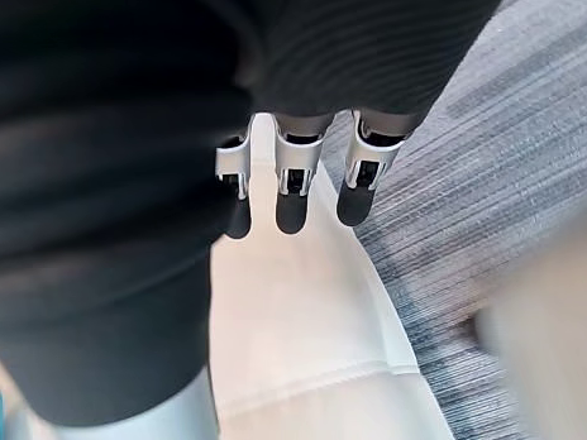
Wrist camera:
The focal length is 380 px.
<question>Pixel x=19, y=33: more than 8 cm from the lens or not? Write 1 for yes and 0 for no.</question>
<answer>0</answer>
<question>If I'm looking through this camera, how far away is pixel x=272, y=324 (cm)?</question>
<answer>28.5 cm.</answer>
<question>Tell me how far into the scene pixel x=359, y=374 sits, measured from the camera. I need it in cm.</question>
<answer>29.8 cm.</answer>
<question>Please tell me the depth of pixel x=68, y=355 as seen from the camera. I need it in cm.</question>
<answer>5.8 cm.</answer>
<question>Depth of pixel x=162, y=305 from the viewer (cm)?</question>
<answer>6.2 cm.</answer>
